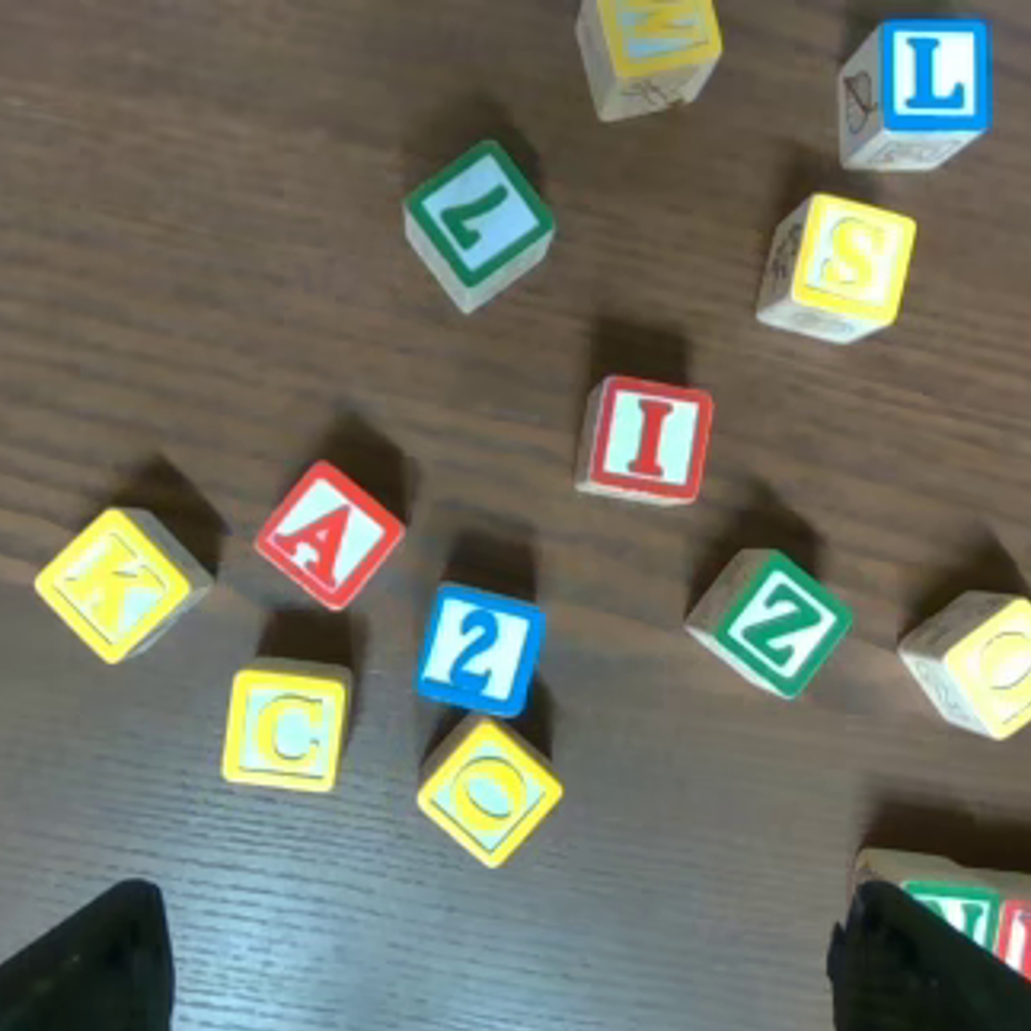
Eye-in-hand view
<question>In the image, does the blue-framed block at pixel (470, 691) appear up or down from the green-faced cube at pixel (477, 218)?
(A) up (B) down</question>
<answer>(B) down</answer>
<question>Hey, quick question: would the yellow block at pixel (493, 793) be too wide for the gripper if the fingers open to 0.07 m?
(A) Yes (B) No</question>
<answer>(B) No</answer>
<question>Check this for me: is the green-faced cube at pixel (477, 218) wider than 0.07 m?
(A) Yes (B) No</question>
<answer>(B) No</answer>
